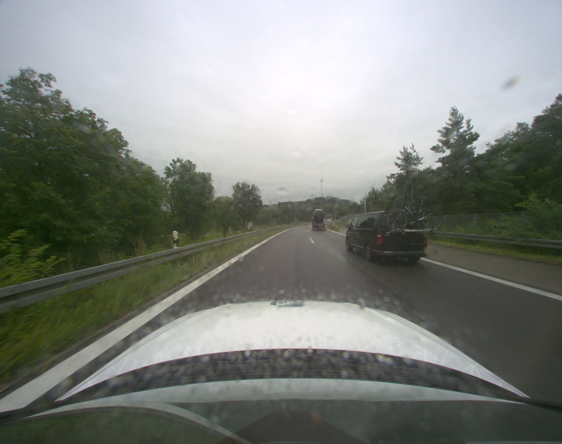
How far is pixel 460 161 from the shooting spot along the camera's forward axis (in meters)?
18.5

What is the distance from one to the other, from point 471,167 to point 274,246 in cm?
1981

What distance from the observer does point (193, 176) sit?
2729cm

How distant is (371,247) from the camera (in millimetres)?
7892

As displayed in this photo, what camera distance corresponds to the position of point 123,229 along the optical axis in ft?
32.1

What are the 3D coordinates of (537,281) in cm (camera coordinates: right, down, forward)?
(633, 149, 527)

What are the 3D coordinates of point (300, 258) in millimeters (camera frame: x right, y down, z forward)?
(643, 1553, 8839)

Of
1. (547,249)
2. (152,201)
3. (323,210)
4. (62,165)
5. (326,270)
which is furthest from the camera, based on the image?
(323,210)

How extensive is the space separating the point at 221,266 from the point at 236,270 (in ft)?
2.71

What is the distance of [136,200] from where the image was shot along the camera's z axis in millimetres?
15025

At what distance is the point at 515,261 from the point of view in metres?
7.74

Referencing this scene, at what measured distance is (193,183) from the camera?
2848 centimetres

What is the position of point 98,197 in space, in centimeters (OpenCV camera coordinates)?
(-709, -88, 798)

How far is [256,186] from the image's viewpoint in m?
37.4

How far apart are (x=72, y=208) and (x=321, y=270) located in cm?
909

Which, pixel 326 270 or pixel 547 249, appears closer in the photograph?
pixel 326 270

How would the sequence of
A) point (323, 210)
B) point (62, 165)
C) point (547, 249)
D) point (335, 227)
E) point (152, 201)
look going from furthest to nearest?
point (335, 227)
point (323, 210)
point (152, 201)
point (547, 249)
point (62, 165)

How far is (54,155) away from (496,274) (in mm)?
14228

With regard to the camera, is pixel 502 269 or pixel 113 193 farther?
pixel 113 193

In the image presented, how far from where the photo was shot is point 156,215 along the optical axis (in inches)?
660

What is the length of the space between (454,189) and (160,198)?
28560 mm

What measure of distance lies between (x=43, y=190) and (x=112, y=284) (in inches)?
290

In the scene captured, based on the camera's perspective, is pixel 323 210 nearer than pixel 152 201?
No
